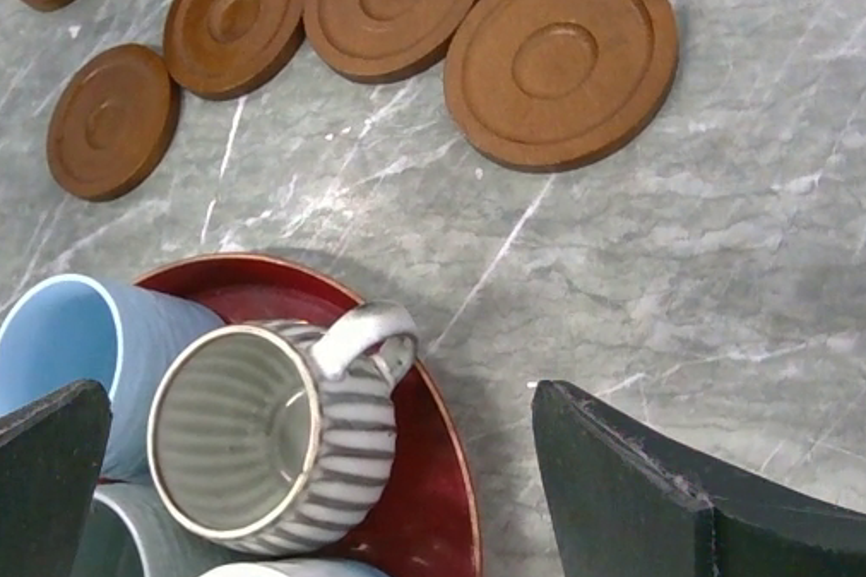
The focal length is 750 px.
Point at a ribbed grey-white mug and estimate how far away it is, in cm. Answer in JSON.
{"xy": [271, 425], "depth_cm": 36.1}
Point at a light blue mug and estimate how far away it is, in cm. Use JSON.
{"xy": [89, 338], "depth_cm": 38.4}
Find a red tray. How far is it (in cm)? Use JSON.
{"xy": [416, 536], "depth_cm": 33.2}
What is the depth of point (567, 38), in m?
0.356
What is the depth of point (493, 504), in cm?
32.5
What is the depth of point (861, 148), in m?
0.292
